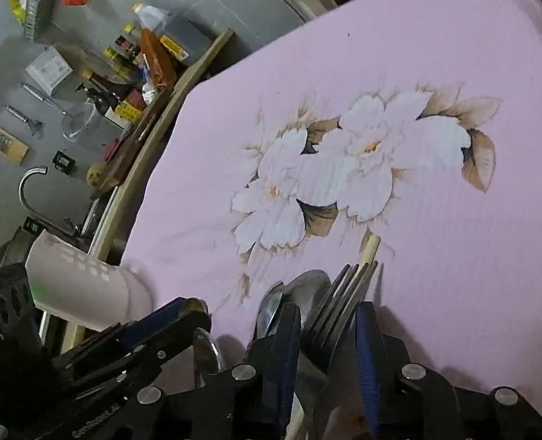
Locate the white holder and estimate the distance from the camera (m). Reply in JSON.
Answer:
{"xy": [83, 291], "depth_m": 0.231}

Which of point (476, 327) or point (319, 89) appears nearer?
point (476, 327)

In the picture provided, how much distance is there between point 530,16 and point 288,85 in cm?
20.8

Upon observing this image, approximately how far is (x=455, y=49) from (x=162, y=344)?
0.235m

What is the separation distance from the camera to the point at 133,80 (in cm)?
85.3

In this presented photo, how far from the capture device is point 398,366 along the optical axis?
74 mm

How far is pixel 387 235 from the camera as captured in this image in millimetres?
125

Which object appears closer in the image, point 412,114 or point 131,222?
point 412,114

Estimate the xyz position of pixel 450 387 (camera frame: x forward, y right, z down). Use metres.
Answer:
(0.061, 0.044, 0.042)

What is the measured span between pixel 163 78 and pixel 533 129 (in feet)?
2.763

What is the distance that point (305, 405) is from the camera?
104mm

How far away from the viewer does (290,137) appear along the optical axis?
21.9 centimetres

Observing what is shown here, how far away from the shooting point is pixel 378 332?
3.56 inches

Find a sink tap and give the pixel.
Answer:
(22, 184)

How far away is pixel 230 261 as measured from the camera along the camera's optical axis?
0.198 meters

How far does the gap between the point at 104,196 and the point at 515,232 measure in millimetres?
833

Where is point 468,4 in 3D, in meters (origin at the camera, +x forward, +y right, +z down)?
(0.147, 0.129, -0.156)

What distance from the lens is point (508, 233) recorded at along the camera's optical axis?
3.42 inches

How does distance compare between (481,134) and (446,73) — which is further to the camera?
(446,73)

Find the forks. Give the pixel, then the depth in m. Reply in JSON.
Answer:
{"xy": [339, 302], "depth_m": 0.119}
